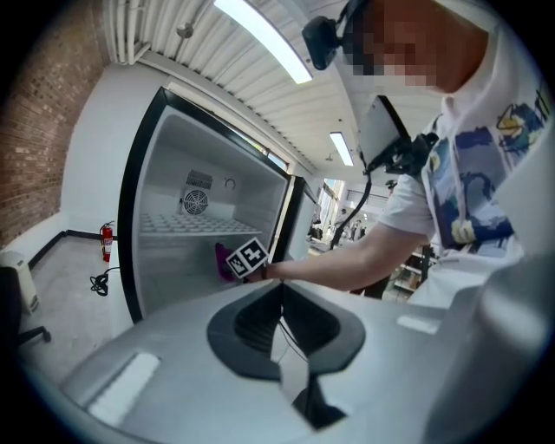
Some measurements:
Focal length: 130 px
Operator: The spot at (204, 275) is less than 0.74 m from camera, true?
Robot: yes
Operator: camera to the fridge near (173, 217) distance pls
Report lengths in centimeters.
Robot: 27.5 cm
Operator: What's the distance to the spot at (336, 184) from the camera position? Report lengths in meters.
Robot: 4.406 m
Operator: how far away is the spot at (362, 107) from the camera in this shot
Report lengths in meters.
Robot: 1.264 m
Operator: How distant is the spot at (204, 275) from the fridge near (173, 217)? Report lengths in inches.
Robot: 9.5 in
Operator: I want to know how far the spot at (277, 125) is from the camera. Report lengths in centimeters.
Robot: 243.5 cm
